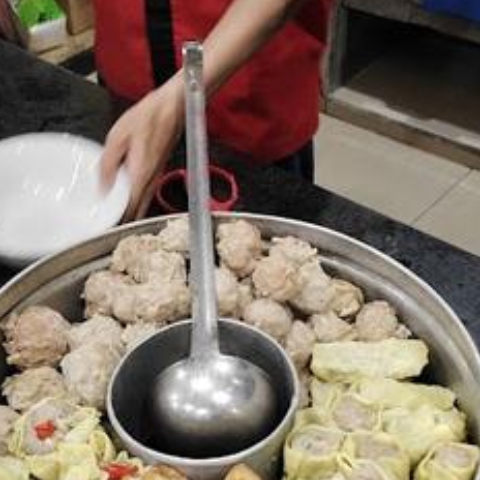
Which of the two, the white ceramic bowl near (34, 197) or the metal ladle, is further from the camera?
a. the white ceramic bowl
b. the metal ladle
a

